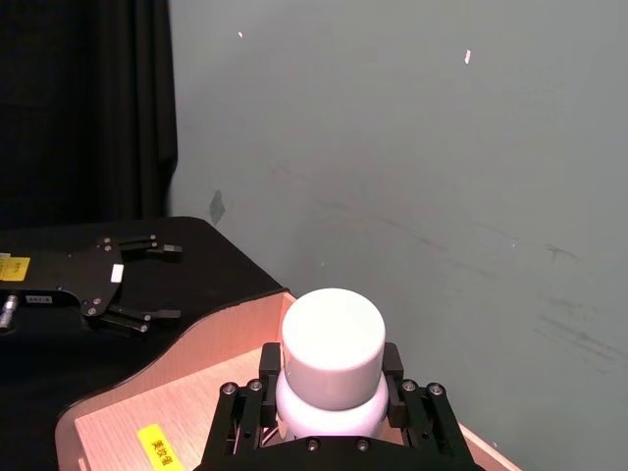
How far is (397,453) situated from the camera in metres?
0.100

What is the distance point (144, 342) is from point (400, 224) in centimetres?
33.4

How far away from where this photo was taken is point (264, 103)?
62.5 cm

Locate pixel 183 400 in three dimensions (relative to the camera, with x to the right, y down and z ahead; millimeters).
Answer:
(-96, 124, 288)

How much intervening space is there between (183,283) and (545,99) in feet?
1.705

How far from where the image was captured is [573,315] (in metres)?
0.313

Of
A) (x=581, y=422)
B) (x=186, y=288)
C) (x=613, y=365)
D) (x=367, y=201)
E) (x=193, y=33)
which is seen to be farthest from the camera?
(x=193, y=33)

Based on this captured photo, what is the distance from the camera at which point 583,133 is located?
11.49 inches

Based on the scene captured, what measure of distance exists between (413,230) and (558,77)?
192mm

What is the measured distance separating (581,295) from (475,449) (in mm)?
164

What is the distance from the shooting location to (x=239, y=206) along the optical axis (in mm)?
733

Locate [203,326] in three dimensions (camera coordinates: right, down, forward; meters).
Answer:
(-0.085, 0.071, 0.304)

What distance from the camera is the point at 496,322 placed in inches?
14.41

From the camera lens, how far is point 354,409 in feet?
0.413

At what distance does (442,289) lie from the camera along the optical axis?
0.409 m

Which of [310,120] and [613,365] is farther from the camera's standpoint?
[310,120]

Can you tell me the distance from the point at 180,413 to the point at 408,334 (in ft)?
0.891

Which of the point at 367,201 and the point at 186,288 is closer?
the point at 367,201

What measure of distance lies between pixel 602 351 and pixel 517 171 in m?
0.159

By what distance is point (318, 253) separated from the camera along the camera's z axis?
0.567 meters

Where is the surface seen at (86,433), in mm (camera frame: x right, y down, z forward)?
(-148, 130, 252)

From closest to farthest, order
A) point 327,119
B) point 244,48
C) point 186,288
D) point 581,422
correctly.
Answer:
point 581,422, point 327,119, point 186,288, point 244,48

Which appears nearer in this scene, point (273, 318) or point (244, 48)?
point (273, 318)
